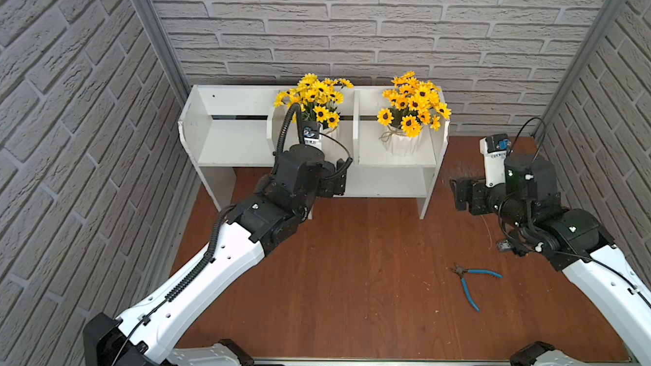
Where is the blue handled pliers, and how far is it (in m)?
(462, 272), 0.917 m
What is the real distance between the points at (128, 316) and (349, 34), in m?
0.846
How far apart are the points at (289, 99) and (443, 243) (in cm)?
57.0
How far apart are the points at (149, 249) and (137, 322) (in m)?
0.654
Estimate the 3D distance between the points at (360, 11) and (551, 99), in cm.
68.5
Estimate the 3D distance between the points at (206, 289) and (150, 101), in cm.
72.7
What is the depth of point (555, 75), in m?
1.096
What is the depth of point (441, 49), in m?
1.033
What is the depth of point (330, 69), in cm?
109.7
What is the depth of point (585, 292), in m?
0.476
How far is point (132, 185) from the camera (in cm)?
89.1
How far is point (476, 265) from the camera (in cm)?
93.6
